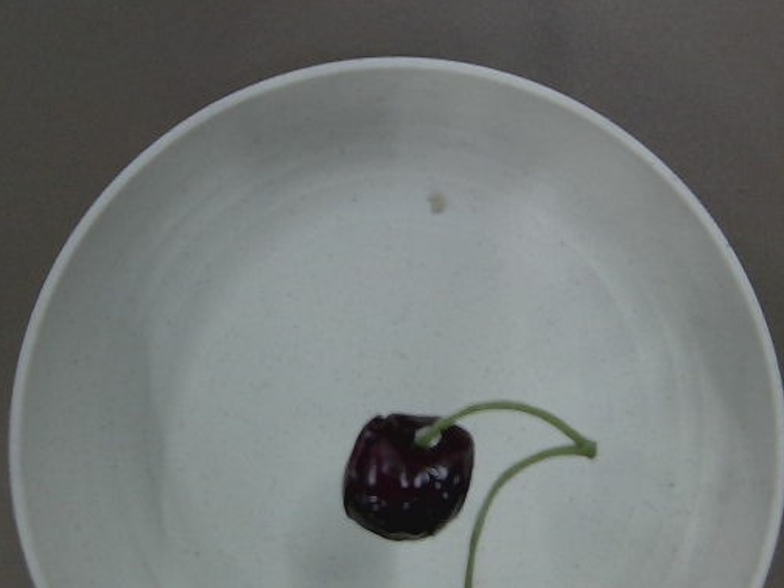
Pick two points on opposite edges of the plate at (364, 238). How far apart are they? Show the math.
Physical size ≈ 19.3 cm
Opposite edges: (22, 348), (770, 348)
Size in pixels = 770 − 22 = 748 px
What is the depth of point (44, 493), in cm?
18.7
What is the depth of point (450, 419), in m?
0.203
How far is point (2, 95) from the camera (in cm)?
21.2
